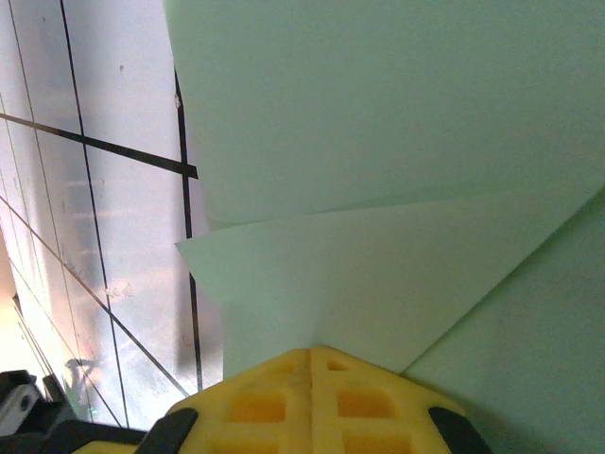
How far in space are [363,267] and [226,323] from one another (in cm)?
5.9

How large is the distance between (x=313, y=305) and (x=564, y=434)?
52mm

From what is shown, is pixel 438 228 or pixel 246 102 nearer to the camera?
pixel 438 228

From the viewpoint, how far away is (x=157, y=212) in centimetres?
14.2

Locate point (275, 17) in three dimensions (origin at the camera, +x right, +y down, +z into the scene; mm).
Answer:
(-6, -45, 79)

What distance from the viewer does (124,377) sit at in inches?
8.99

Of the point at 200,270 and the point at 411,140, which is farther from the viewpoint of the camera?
the point at 200,270

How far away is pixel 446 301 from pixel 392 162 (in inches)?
1.04

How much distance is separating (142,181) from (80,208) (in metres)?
0.10

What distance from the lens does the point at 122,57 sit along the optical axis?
134 millimetres

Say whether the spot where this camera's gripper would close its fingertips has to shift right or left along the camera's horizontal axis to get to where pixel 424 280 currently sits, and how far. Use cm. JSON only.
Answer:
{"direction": "right", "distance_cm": 2.0}

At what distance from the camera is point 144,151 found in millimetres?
139

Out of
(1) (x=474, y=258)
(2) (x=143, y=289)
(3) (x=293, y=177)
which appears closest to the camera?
(1) (x=474, y=258)

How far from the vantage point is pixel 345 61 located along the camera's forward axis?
0.07m

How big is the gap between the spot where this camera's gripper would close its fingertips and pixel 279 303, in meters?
0.02

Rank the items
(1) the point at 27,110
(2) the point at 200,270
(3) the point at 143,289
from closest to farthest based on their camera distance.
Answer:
1. (2) the point at 200,270
2. (3) the point at 143,289
3. (1) the point at 27,110

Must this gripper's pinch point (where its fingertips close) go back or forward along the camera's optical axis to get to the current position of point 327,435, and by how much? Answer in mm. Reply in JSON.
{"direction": "back", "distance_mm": 37}

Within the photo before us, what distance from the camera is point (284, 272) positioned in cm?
9.4

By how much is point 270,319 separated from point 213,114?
0.06 m

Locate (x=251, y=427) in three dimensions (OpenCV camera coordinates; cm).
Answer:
(-0.8, 3.1, 5.9)

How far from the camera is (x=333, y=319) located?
0.283ft

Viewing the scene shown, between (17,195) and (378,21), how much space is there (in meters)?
0.41

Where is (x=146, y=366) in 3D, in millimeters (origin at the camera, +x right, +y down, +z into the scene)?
(-81, 71, 193)

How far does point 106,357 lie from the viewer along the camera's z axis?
9.76 inches

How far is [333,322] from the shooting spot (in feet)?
0.28

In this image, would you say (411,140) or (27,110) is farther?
(27,110)

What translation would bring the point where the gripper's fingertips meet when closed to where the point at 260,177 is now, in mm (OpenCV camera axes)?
(-13, -48, 1)
